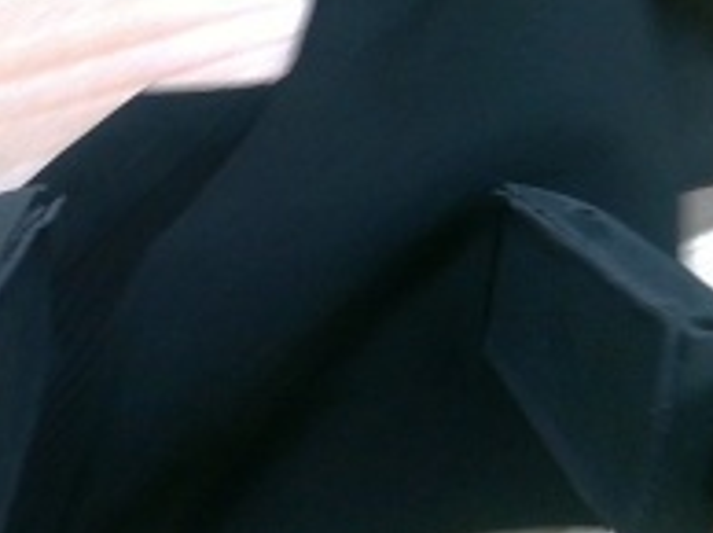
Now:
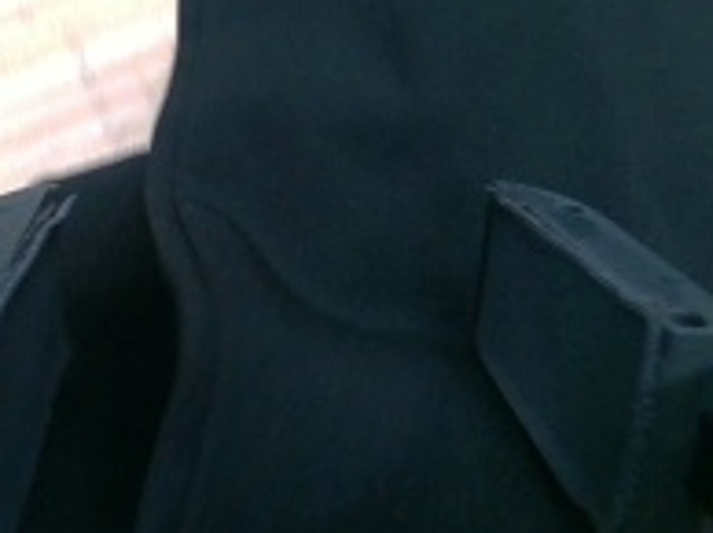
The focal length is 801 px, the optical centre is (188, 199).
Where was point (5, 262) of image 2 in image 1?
on the gripper
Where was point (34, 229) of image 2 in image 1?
on the gripper
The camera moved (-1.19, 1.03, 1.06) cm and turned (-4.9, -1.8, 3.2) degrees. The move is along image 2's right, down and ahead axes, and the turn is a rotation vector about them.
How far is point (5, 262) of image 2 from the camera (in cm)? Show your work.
In image 1: it moves with the camera, so can't triangulate
Estimated depth ≈ 8.1 cm
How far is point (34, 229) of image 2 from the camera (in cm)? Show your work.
In image 1: it moves with the camera, so can't triangulate
Estimated depth ≈ 9.1 cm
